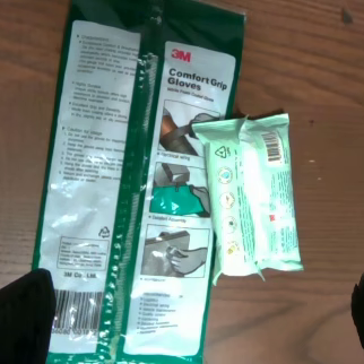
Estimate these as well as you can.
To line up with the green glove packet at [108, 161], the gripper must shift left.
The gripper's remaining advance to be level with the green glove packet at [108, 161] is 17 centimetres.
